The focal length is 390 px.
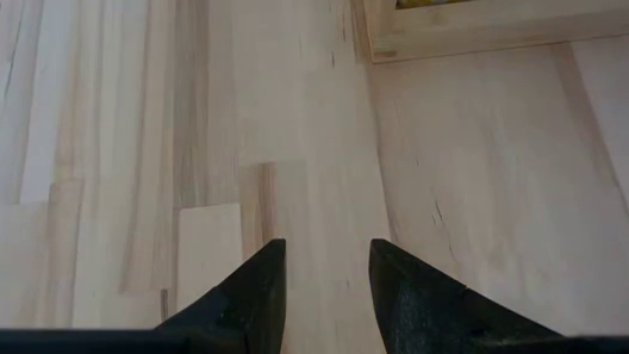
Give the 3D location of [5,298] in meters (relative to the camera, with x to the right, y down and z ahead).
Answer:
(-0.205, 0.080, 0.242)

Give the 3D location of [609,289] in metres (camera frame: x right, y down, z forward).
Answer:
(0.166, 0.063, 0.219)

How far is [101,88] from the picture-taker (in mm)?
291

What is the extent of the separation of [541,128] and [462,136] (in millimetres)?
50

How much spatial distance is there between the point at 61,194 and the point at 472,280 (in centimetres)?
27.8

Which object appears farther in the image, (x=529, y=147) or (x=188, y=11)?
(x=188, y=11)

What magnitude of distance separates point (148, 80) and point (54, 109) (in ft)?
0.251

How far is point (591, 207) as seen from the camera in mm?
235

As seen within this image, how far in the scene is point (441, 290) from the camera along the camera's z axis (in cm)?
7.4

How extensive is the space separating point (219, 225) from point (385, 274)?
175mm

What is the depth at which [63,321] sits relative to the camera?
9.23 inches

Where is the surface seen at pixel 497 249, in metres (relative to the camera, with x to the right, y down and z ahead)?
(0.108, 0.043, 0.231)

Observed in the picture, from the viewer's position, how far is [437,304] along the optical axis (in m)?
0.069

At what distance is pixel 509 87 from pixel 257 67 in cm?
17.4

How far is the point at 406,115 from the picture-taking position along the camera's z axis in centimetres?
26.4

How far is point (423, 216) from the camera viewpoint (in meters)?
0.241

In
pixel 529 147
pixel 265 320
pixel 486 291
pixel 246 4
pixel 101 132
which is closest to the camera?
pixel 265 320

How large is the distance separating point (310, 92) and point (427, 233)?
12.4 cm

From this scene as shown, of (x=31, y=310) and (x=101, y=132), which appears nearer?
(x=31, y=310)

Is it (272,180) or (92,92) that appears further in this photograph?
(92,92)

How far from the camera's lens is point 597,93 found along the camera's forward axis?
0.258 metres

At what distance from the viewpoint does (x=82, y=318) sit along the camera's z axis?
23.4 cm

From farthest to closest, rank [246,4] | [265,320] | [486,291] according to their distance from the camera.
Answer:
[246,4]
[486,291]
[265,320]
